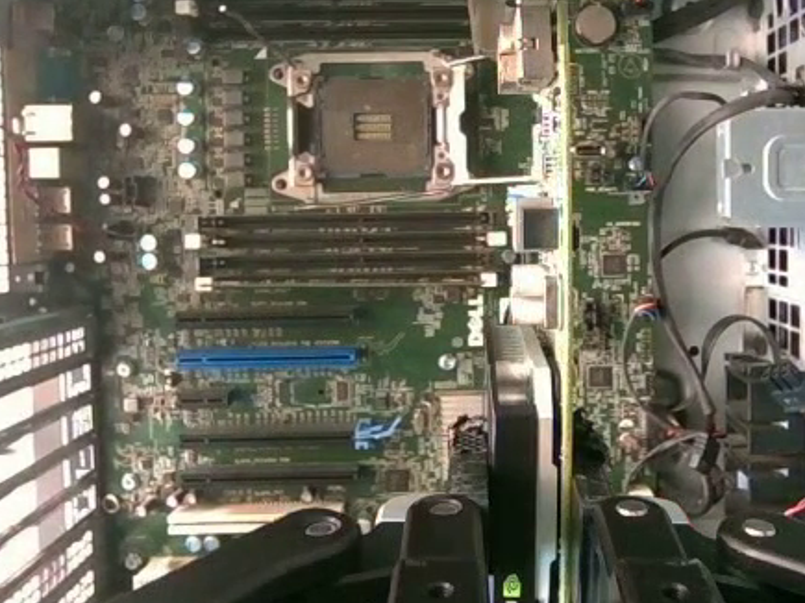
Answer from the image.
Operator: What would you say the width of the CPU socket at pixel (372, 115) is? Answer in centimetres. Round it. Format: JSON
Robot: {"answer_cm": 9}
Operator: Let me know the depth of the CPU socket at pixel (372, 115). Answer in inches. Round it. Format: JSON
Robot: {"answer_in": 15}
